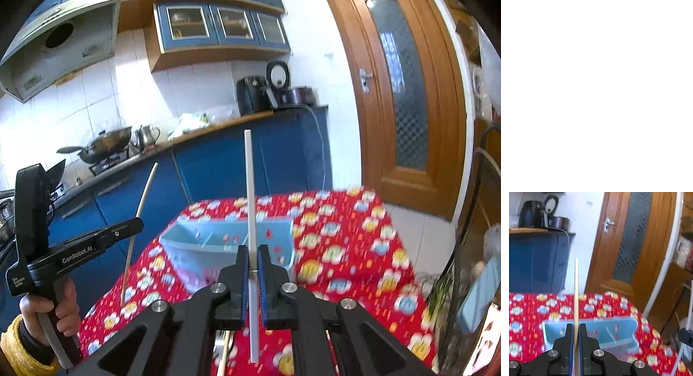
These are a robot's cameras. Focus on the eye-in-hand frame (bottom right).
Query: Point 623,268 — depth?
Result: 1.56 meters
Query: From the wooden door at pixel 630,238, how far is point 598,332?
Result: 1.38 meters
Query: Checking: how far is point 655,240 from my camera right now?
Result: 1.39 meters
Query: Range to the light blue utensil box at pixel 601,335?
Result: 0.26 meters
Query: Estimate how far from the lens the wooden door at pixel 630,238 is.
Result: 1.43 meters
Query: Distance of point 558,345 from the lens?
Result: 0.08 meters
